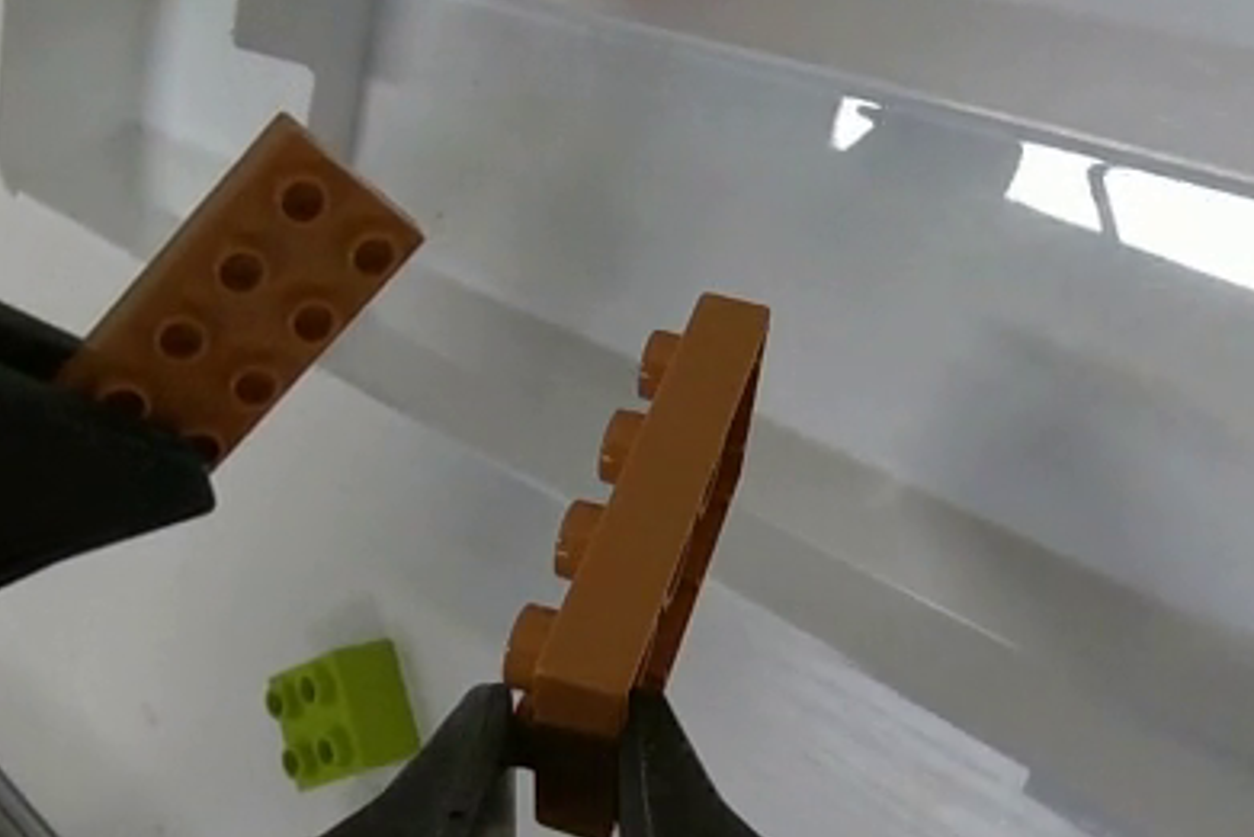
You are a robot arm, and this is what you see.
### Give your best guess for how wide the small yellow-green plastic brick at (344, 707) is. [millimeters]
35

